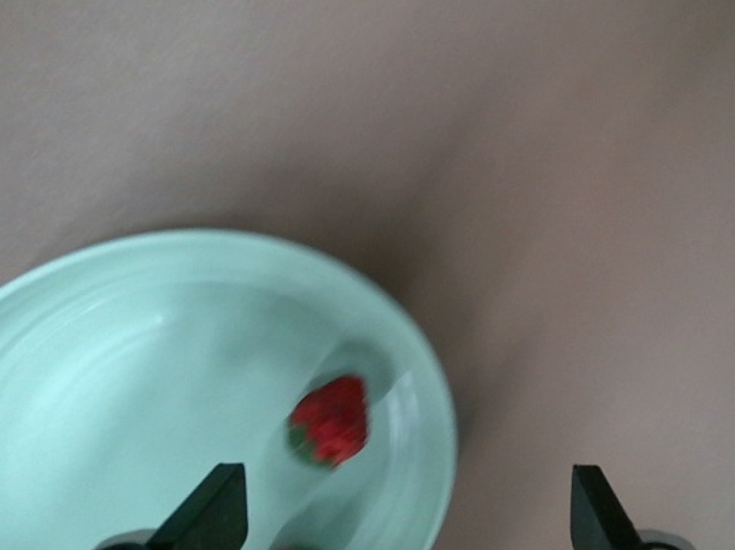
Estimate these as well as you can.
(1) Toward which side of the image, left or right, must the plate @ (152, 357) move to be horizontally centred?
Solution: Right.
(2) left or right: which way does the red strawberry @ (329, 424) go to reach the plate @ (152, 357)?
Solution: Left.
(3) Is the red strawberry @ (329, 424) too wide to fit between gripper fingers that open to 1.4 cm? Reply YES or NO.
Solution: YES.
